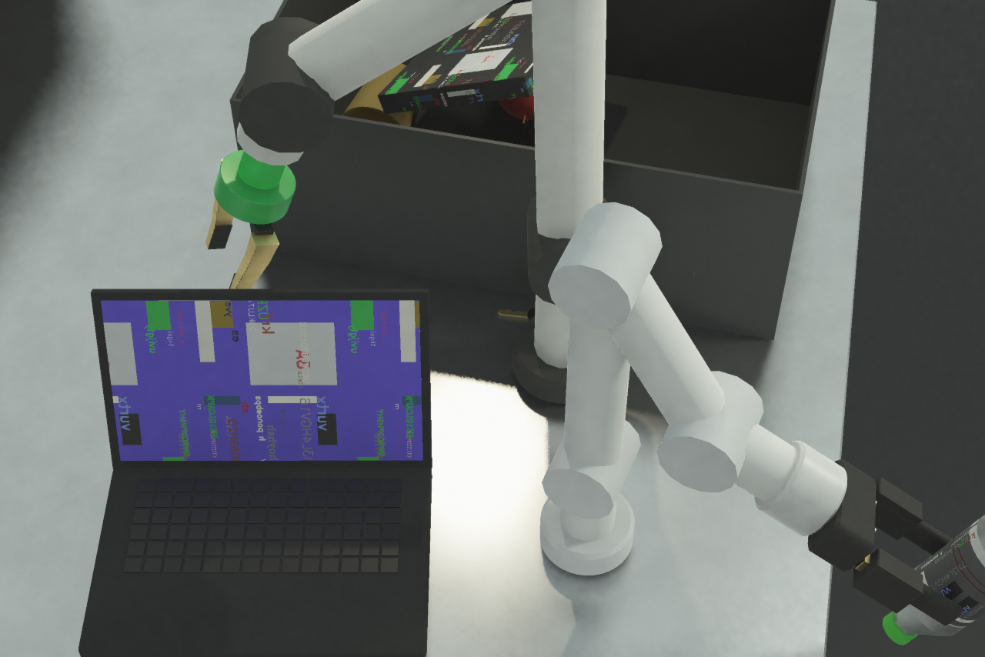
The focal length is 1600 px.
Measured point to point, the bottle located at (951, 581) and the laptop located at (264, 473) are 2.2ft apart.
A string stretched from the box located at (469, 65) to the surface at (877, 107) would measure 4.6ft.
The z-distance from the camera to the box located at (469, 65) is 5.9ft.
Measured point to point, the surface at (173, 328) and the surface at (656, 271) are 1.7ft apart.
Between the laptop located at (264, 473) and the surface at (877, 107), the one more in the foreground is the laptop located at (264, 473).
